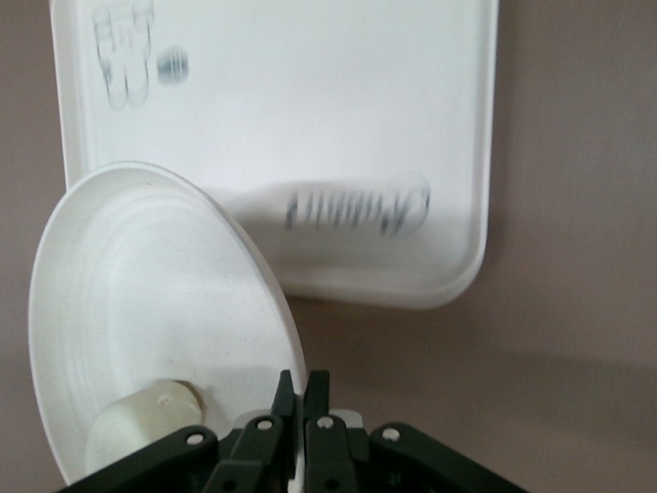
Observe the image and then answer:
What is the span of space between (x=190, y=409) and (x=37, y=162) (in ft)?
0.913

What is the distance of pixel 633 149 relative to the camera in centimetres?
17.2

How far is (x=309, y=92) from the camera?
22.6 cm

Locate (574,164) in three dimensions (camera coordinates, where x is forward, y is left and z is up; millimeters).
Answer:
(182, -112, 38)

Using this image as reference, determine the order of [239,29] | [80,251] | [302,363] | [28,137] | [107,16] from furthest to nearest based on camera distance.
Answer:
[28,137] → [107,16] → [239,29] → [80,251] → [302,363]

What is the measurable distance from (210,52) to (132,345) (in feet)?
0.603

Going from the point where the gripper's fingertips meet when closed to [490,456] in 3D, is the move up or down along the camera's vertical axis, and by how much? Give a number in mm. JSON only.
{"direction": "down", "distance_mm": 53}

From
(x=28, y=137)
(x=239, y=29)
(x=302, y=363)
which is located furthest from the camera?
(x=28, y=137)

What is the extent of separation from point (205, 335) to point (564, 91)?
206 mm

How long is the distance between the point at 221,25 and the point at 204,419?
0.230m

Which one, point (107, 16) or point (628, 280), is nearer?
point (628, 280)

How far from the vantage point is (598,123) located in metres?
0.176

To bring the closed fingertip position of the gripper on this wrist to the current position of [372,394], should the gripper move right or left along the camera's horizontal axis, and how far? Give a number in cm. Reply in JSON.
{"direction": "right", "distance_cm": 3.5}

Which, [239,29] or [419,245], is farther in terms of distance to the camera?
[239,29]

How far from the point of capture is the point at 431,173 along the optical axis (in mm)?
204

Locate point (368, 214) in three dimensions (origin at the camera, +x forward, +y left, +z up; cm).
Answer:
(22.1, -2.0, 1.9)

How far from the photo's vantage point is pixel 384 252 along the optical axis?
0.720 ft

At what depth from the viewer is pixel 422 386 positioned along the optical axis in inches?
8.81

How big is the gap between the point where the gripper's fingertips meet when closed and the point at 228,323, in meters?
0.053

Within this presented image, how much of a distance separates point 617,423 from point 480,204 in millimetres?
122

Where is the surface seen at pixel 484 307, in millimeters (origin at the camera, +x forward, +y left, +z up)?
(206, -79, -31)

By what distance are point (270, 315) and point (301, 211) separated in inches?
3.13

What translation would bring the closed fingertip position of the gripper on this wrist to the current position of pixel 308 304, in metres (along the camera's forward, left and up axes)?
(0.083, 0.003, 0.025)

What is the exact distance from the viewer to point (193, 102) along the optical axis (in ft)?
0.849

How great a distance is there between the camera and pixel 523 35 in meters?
0.184

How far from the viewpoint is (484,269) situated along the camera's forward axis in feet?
0.667

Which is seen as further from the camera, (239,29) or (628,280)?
(239,29)
